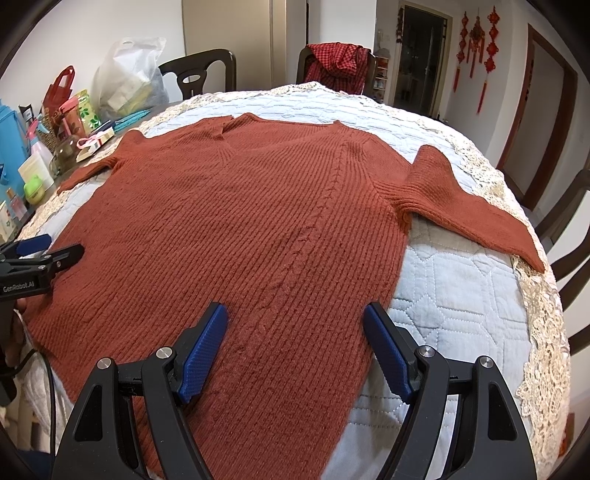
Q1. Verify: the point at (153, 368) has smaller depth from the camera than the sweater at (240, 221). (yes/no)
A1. yes

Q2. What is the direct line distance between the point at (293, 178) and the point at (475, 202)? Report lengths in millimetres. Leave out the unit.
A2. 194

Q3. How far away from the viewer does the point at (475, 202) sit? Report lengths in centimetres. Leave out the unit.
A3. 17.9

